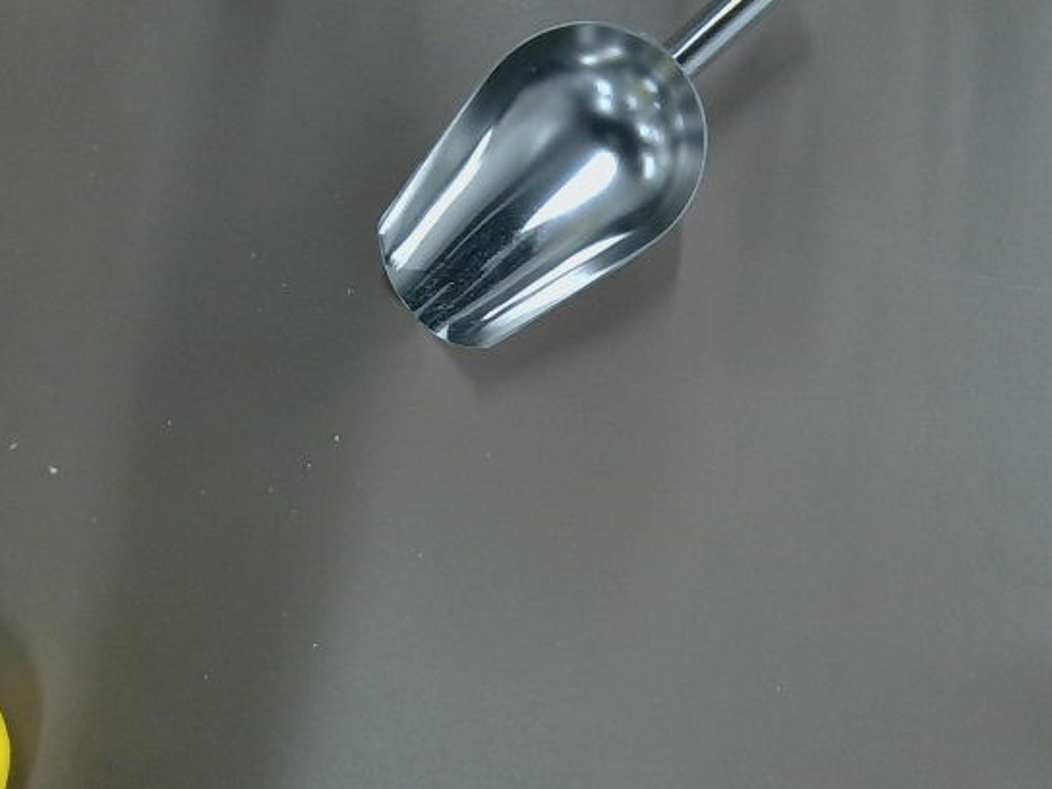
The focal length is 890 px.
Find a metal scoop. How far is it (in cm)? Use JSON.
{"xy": [569, 161], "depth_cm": 37.1}
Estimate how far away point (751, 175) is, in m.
0.401
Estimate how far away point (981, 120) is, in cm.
40.9
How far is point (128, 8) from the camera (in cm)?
39.1
